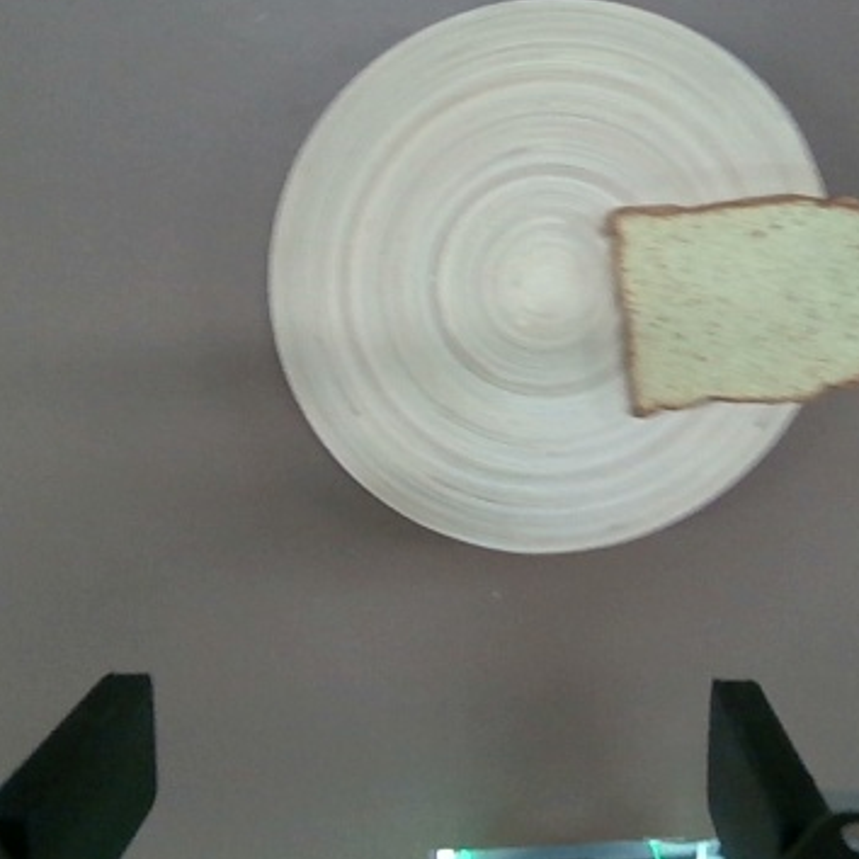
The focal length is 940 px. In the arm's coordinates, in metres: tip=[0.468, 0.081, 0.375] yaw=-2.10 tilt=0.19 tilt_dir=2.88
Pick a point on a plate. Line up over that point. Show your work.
Plate: at (442, 285)
Spot straight below the gripper: (440, 275)
Gap right in the image ≈ 0.001 m
Gap up in the image ≈ -0.005 m
Image right, in the arm's axes = (cos(yaw), sin(yaw)) = (cos(-2.10), sin(-2.10)) = (-0.505, -0.863)
Image up, in the arm's axes = (-sin(yaw), cos(yaw)) = (0.863, -0.505)
Move = gap right × image right + gap up × image up = 0.001 × (-0.505, -0.863) + (-0.005) × (0.863, -0.505) = (-0.005, 0.002) m
New position = tip + move = (0.468, 0.081) + (-0.005, 0.002) = (0.463, 0.083) m
Length of the move = √((-0.005)² + 0.002²) = 0.005 m
Lined up before the move (within 0.02 m)? 0.005 < 0.02, so yes
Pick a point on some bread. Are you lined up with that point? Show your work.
Bread: at (755, 297)
Spot straight below the gripper: (440, 275)
Gap right in the image ≈ 0.166 m
Gap up in the image ≈ -0.009 m
Image right, in the arm's axes = (cos(yaw), sin(yaw)) = (cos(-2.10), sin(-2.10)) = (-0.505, -0.863)
Image up, in the arm's axes = (-sin(yaw), cos(yaw)) = (0.863, -0.505)
Move = gap right × image right + gap up × image up = 0.166 × (-0.505, -0.863) + (-0.009) × (0.863, -0.505) = (-0.092, -0.139) m
New position = tip + move = (0.468, 0.081) + (-0.092, -0.139) = (0.376, -0.058) m
Length of the move = √((-0.092)² + (-0.139)²) = 0.167 m
Lined up (within 0.02 m)? 0.167 ≥ 0.02, so no
